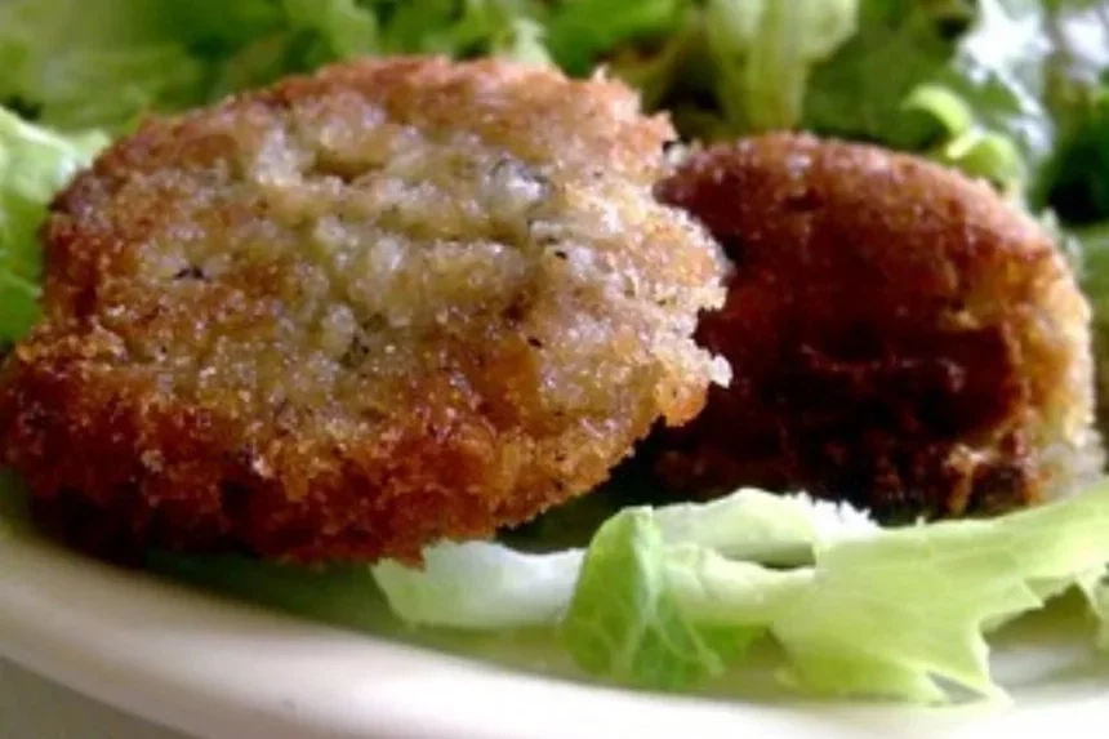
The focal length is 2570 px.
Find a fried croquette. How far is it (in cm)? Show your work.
Location: (882, 338)
Opposite edges: (658, 191), (1095, 470)
Apparent size = √((1095 - 658)² + (470 - 191)²) = 518 px
Physical size ≈ 6.1 cm
Depth = focal length × physical size / apparent size = 2570 × 6.1 / 518 = 30.3 cm
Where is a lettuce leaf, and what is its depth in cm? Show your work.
Location: (559, 570)
Opposite edges: (392, 601), (864, 516)
Apparent size = √((864 - 392)² + (601 - 516)²) = 480 px
Physical size ≈ 5.0 cm
Depth = focal length × physical size / apparent size = 2570 × 5.0 / 480 = 26.8 cm
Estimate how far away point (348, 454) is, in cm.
25.6
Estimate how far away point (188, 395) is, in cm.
26.3
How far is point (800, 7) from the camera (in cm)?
39.0
